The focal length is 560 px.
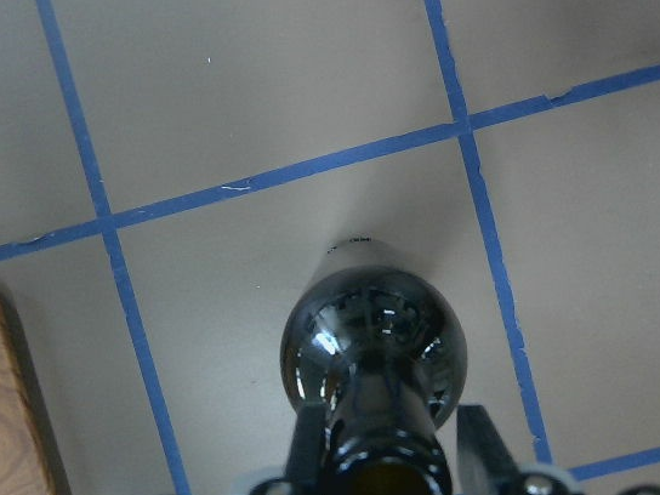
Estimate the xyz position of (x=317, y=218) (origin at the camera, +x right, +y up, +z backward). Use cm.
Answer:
(-0.8, 1.9, -36.9)

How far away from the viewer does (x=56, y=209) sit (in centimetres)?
38.2

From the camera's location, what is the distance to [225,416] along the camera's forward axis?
0.387 meters

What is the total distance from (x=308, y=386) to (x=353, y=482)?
2.93 inches

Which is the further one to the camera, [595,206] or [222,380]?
[222,380]

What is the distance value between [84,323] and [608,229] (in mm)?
351

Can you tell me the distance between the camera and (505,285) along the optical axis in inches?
14.34

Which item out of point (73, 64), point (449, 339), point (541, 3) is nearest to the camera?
point (449, 339)

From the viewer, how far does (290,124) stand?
365mm

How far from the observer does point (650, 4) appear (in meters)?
0.341

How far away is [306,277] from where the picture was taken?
374 mm

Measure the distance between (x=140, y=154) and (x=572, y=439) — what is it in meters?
0.341

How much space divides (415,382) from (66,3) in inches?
13.33

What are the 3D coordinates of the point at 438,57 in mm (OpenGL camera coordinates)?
(69, 121, -354)

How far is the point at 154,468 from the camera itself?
39.4 cm

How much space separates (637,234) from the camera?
0.355 meters

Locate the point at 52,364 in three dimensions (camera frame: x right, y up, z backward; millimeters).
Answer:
(-188, -80, -392)

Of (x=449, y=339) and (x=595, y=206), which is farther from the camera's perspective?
(x=595, y=206)

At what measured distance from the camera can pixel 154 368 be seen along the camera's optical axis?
1.272ft

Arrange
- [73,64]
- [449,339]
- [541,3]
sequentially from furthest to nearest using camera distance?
[73,64] > [541,3] > [449,339]

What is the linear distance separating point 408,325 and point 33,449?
12.43 inches

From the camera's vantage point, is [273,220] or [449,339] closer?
[449,339]

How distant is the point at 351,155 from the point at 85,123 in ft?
0.579
